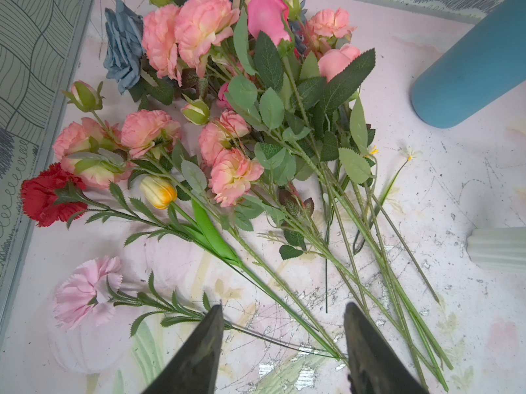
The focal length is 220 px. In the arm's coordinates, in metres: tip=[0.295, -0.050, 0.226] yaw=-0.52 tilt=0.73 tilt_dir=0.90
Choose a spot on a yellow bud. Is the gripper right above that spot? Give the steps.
Yellow bud: pixel (157, 191)
Where the gripper would land: (262, 273)
Gap right in the picture: about -0.129 m
Gap up in the picture: about 0.093 m
Picture right, in the arm's axes = (cos(yaw), sin(yaw)) = (cos(-0.52), sin(-0.52)) = (0.868, -0.497)
Picture up, in the arm's axes = (-sin(yaw), cos(yaw)) = (0.497, 0.868)
Move = gap right * picture right + gap up * picture up = -0.129 * (0.868, -0.497) + 0.093 * (0.497, 0.868) = (-0.066, 0.145) m
Target = tip + move = (0.295, -0.050) + (-0.066, 0.145) = (0.229, 0.095) m
Distance to move = sqrt((-0.066)^2 + 0.145^2) = 0.159 m
Lined up (within 0.02 m)? 0.159 >= 0.02, so no
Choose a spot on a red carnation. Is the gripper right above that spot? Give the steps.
Red carnation: pixel (46, 195)
Where the gripper would land: (262, 273)
Gap right in the picture: about -0.237 m
Gap up in the picture: about 0.082 m
Picture right, in the arm's axes = (cos(yaw), sin(yaw)) = (cos(-0.52), sin(-0.52)) = (0.868, -0.497)
Picture up, in the arm's axes = (-sin(yaw), cos(yaw)) = (0.497, 0.868)
Move = gap right * picture right + gap up * picture up = -0.237 * (0.868, -0.497) + 0.082 * (0.497, 0.868) = (-0.165, 0.189) m
Target = tip + move = (0.295, -0.050) + (-0.165, 0.189) = (0.130, 0.139) m
Distance to move = sqrt((-0.165)^2 + 0.189^2) = 0.251 m
Lined up (within 0.02 m)? 0.251 >= 0.02, so no
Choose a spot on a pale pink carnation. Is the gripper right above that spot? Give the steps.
Pale pink carnation: pixel (82, 293)
Where the gripper would land: (262, 273)
Gap right in the picture: about -0.187 m
Gap up in the picture: about -0.013 m
Picture right, in the arm's axes = (cos(yaw), sin(yaw)) = (cos(-0.52), sin(-0.52)) = (0.868, -0.497)
Picture up, in the arm's axes = (-sin(yaw), cos(yaw)) = (0.497, 0.868)
Move = gap right * picture right + gap up * picture up = -0.187 * (0.868, -0.497) + (-0.013) * (0.497, 0.868) = (-0.169, 0.082) m
Target = tip + move = (0.295, -0.050) + (-0.169, 0.082) = (0.126, 0.032) m
Distance to move = sqrt((-0.169)^2 + 0.082^2) = 0.188 m
Lined up (within 0.02 m)? 0.188 >= 0.02, so no
